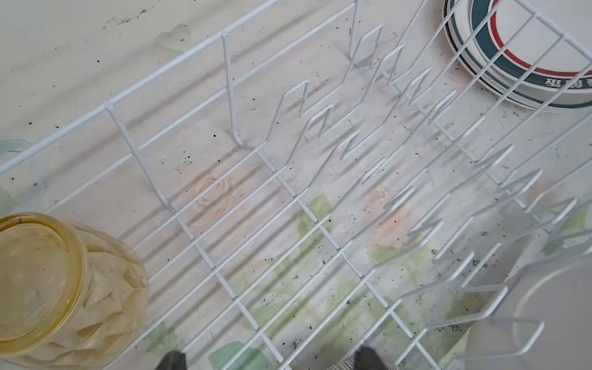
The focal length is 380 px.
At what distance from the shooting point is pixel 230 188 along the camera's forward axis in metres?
0.327

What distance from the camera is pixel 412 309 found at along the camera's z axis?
0.317m

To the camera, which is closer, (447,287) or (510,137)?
(447,287)

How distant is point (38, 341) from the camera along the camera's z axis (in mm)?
174

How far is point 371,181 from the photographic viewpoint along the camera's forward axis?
349mm

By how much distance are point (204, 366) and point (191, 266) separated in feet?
0.221

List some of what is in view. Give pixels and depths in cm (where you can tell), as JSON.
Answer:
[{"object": "rack", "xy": [223, 34]}, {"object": "amber tumbler", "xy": [41, 293], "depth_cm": 18.0}]

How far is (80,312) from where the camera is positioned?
0.617 feet

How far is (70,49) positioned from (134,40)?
6.0 cm

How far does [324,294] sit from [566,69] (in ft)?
1.003

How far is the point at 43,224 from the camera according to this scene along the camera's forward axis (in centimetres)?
18.7

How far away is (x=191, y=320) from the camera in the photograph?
289 millimetres

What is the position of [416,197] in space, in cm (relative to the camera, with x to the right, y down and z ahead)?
(10.6, 0.8, 35.1)

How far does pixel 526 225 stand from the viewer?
358 millimetres

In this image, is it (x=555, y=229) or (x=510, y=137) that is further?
(x=510, y=137)

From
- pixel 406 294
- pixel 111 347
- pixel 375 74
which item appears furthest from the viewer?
pixel 375 74

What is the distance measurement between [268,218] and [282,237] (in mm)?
19

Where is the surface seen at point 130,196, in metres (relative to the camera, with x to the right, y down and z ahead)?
(-0.139, 0.008, 0.312)
